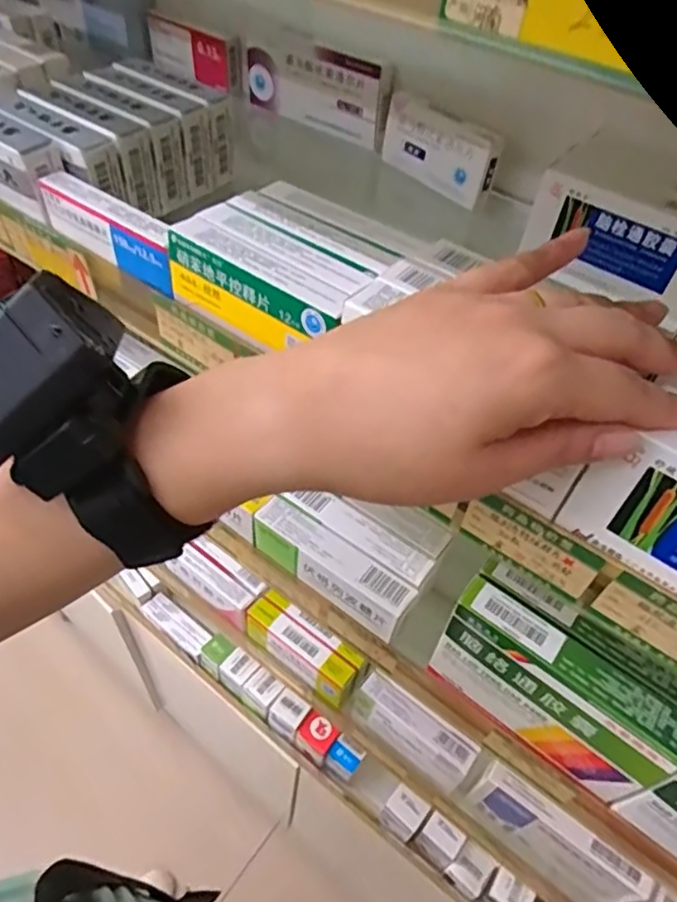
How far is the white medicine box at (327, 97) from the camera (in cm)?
52.8
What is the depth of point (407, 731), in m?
0.521
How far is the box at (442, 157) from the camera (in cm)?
47.4
